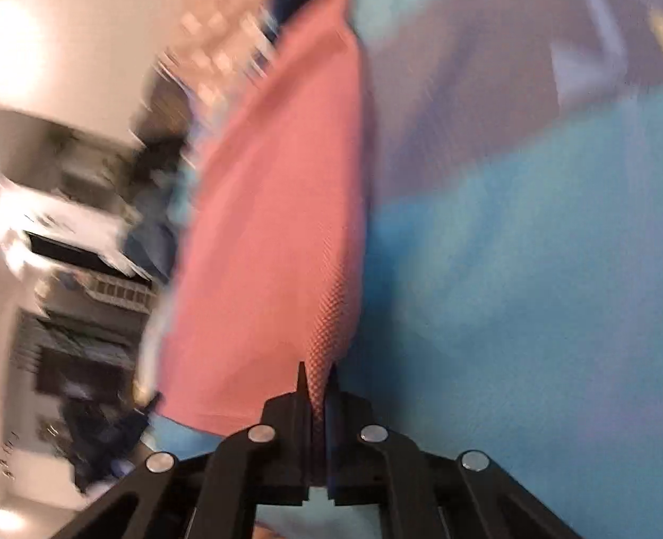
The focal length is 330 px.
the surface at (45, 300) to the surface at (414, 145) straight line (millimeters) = 4969
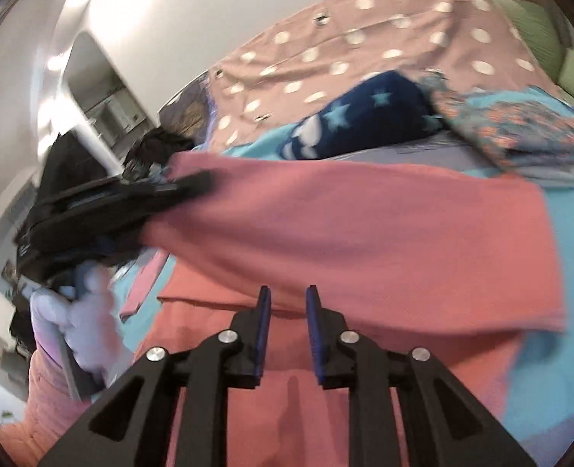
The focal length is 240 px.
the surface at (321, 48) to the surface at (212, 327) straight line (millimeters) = 983
